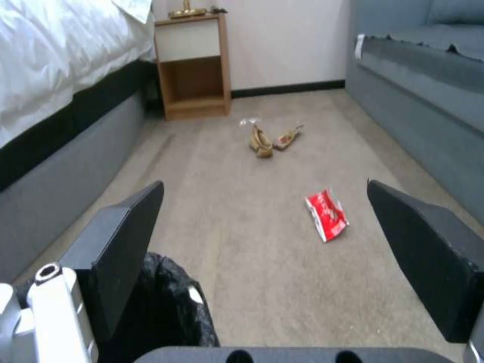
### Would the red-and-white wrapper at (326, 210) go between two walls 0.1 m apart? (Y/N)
Y

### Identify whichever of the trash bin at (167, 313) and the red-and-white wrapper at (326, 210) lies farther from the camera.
The red-and-white wrapper

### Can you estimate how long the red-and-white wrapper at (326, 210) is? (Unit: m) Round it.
0.15 m

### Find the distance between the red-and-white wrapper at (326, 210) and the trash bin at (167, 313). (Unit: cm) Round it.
58 cm

